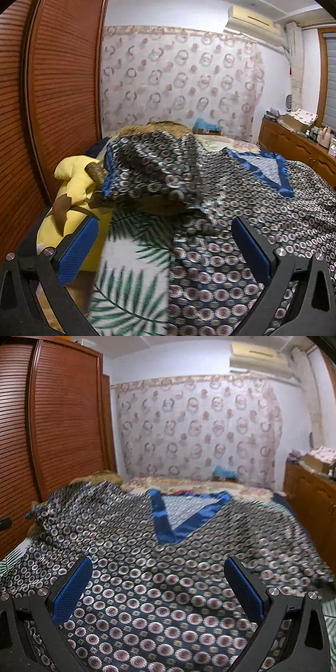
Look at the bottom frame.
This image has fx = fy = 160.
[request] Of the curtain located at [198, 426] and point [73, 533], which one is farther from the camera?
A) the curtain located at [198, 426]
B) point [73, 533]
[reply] A) the curtain located at [198, 426]
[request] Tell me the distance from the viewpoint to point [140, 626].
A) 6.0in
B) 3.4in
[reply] A) 6.0in
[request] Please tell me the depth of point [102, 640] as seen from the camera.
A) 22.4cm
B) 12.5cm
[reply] B) 12.5cm
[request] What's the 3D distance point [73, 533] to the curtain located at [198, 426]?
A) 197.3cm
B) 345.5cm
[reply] A) 197.3cm
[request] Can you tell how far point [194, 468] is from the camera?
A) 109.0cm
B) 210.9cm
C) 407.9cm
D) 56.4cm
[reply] B) 210.9cm
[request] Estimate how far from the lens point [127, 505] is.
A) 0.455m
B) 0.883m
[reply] A) 0.455m
